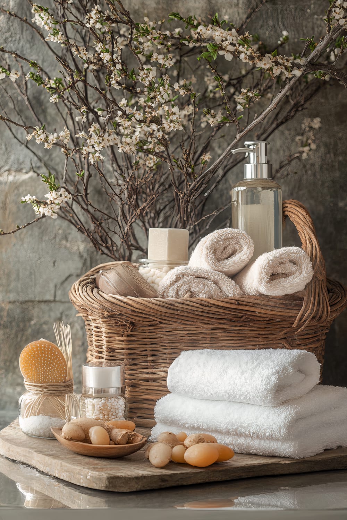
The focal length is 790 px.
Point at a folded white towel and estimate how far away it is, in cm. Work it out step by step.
Position in the image: (244, 375)
Endpoints: (167, 375), (318, 374)
Apparent span = sqrt((318 - 167)^2 + (375 - 374)^2) = 151 px
Actual span ≈ 17.8 cm
Distance from the camera = focal length * actual span / apparent span = 790 * 17.8 / 151 = 93.1 cm
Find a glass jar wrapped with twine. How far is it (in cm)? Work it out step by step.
Position in the image: (47, 385)
Endpoints: (41, 437), (54, 324)
Apparent span = sqrt((54 - 41)^2 + (437 - 324)^2) = 114 px
Actual span ≈ 15.1 cm
Distance from the camera = focal length * actual span / apparent span = 790 * 15.1 / 114 = 104.6 cm
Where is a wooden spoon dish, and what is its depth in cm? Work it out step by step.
Position in the image: (100, 448)
Endpoints: (57, 440), (140, 449)
Apparent span = sqrt((140 - 57)^2 + (449 - 440)^2) = 83 px
Actual span ≈ 9.6 cm
Distance from the camera = focal length * actual span / apparent span = 790 * 9.6 / 83 = 91.4 cm
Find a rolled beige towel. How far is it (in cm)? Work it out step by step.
Position in the image: (197, 284)
Endpoints: (160, 283), (238, 287)
Apparent span = sqrt((238 - 160)^2 + (287 - 283)^2) = 78 px
Actual span ≈ 10.5 cm
Distance from the camera = focal length * actual span / apparent span = 790 * 10.5 / 78 = 106.3 cm
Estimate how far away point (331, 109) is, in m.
1.370
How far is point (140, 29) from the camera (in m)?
1.217
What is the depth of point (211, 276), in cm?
104.7
